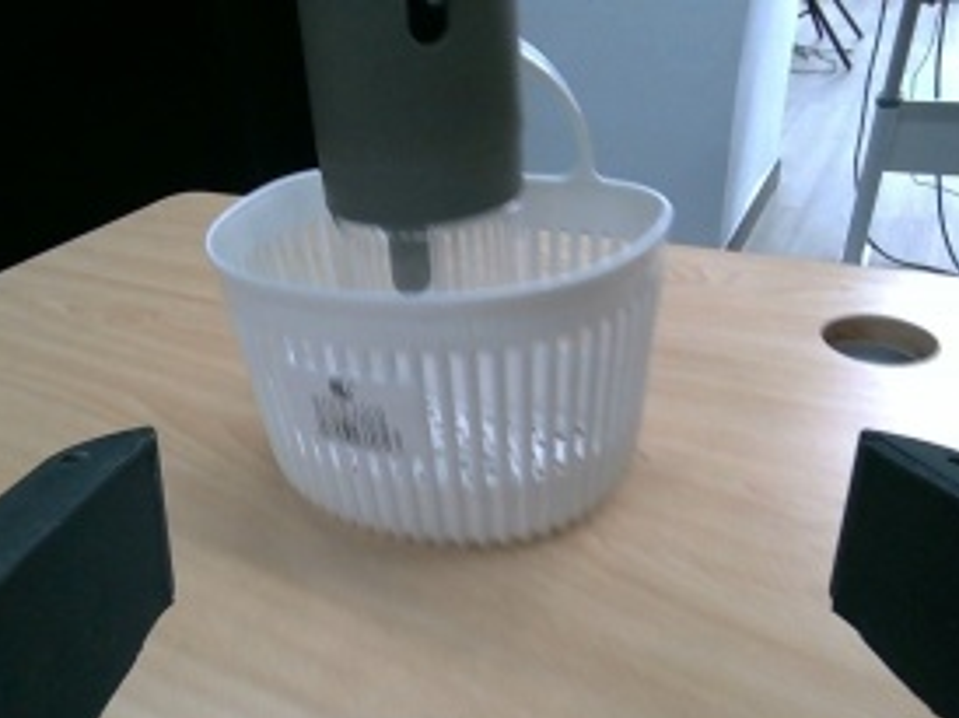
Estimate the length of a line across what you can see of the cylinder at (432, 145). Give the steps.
Real size ≈ 5.6 cm
Opposite edges: (316, 148), (519, 143)
Apparent size = √((519 - 316)² + (148 - 143)²) = 203 px
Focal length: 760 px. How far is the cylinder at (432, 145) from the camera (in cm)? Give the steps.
Depth = focal length × real size / apparent size = 760 × 5.6 / 203 = 21.0 cm
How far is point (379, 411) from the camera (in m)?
0.238
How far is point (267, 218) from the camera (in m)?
0.308
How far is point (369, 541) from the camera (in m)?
0.279
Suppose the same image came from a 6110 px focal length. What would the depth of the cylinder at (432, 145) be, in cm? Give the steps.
Depth = focal length × real size / apparent size = 6110 × 5.6 / 203 = 168.6 cm
